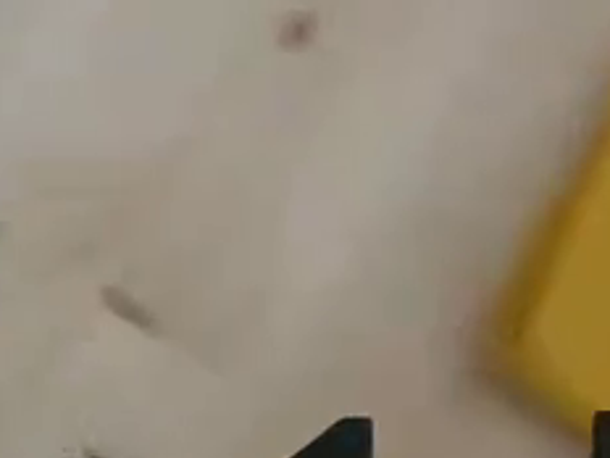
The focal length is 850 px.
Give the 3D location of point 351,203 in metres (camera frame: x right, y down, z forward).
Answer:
(0.014, -0.007, 0.253)

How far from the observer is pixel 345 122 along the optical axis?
25.6 cm

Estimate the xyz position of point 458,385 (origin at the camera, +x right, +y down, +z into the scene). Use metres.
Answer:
(0.046, 0.047, 0.250)

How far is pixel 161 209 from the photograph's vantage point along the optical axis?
249 mm

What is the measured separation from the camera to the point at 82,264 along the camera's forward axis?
0.246m

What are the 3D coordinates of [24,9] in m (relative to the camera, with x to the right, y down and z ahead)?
(-0.076, -0.060, 0.253)

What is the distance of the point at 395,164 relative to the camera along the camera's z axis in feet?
0.840

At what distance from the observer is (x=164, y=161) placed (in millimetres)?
251

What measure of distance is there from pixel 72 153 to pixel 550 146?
5.54 inches

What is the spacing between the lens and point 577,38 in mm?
264

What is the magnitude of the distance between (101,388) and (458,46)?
145 millimetres

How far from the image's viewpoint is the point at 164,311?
246 millimetres

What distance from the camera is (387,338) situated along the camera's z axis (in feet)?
0.820

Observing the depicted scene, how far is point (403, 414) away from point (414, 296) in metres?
0.035

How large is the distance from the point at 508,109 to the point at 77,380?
5.87 inches

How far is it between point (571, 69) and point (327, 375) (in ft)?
0.398

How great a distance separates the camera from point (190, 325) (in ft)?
0.807

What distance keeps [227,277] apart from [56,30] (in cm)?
8.3
